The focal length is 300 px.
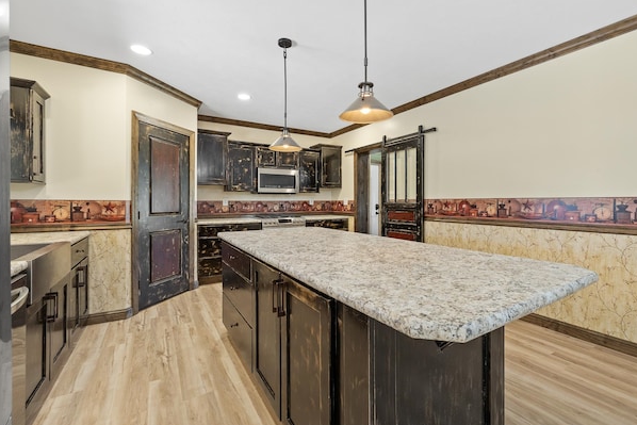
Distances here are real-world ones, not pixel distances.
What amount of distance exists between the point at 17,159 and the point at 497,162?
418 centimetres

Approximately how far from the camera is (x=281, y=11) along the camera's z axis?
209 centimetres

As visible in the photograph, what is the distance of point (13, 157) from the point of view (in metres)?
2.27

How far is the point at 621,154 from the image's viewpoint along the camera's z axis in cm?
219

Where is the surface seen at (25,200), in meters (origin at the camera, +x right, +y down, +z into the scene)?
(-2.48, -0.10, 2.59)

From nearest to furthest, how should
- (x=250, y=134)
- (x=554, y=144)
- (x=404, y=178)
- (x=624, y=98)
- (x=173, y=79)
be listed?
1. (x=624, y=98)
2. (x=554, y=144)
3. (x=173, y=79)
4. (x=404, y=178)
5. (x=250, y=134)

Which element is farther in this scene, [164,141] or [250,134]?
[250,134]

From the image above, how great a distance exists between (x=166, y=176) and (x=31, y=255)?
194 cm

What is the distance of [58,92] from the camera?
269 cm

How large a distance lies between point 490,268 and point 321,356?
0.72 m

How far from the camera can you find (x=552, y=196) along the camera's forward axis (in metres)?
2.59

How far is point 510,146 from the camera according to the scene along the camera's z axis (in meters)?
2.90

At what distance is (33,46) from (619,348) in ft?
17.4

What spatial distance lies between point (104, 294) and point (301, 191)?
3.26 meters

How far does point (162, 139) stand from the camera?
133 inches

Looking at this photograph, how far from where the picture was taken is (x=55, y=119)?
105 inches

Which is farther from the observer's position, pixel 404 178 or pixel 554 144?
pixel 404 178

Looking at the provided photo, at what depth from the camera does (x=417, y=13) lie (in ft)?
6.84

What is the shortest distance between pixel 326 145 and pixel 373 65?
2.56 m

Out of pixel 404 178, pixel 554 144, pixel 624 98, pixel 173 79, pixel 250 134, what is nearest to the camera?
pixel 624 98

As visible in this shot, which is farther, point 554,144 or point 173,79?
point 173,79

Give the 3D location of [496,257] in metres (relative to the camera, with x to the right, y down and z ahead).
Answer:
(0.83, 0.21, 1.37)

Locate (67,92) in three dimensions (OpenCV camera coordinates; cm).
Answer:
(-226, -109, 272)
